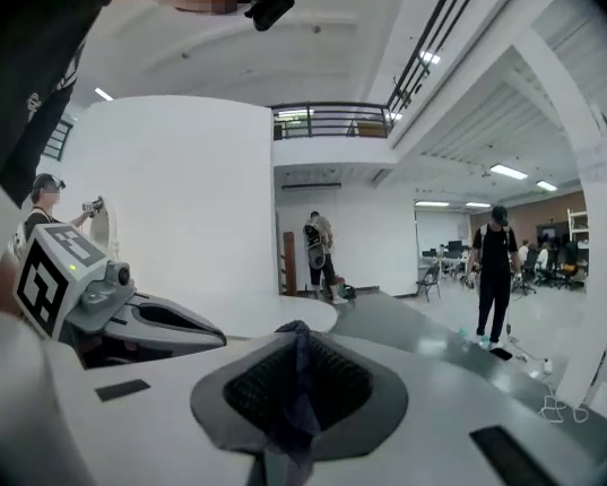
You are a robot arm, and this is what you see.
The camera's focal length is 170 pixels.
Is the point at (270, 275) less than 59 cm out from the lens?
No.
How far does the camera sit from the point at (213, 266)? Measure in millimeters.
Roughly 1017 mm.
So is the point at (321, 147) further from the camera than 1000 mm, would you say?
Yes.
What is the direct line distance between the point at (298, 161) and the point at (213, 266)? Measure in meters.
Roughly 2.216 m.
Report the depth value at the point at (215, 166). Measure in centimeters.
Roughly 105.6 cm.
